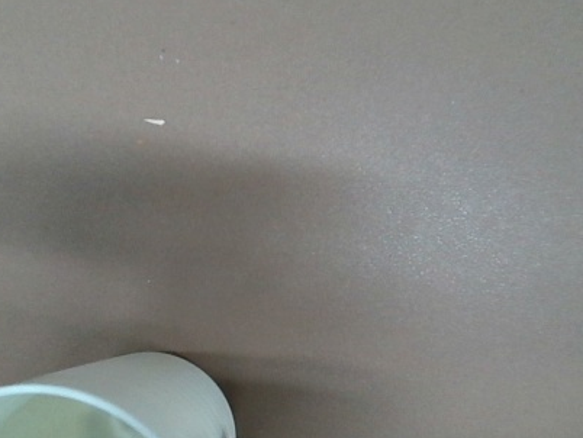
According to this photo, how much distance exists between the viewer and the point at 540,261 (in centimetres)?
18.6

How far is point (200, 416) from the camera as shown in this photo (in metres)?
0.15

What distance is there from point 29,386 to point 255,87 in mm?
113

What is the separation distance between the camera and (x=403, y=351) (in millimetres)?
186

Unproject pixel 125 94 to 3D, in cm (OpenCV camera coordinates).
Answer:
(-5.4, -4.0, 18.4)

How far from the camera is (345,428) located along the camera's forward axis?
18.6 centimetres

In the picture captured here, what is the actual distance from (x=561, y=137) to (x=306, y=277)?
3.66 inches

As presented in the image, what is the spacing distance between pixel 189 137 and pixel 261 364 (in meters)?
0.08

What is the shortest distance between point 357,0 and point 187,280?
4.14 inches

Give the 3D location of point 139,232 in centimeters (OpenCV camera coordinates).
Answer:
(-5.0, 0.5, 18.5)

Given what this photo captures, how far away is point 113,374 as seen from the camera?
147 millimetres

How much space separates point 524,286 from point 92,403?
139 mm

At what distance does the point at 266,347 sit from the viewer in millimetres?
185

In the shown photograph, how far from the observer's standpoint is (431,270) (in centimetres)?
18.5

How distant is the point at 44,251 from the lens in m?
0.18

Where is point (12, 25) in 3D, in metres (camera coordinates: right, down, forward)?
(-0.092, -0.063, 0.184)

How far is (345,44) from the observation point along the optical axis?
0.606 ft

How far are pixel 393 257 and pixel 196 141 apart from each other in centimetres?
7.5
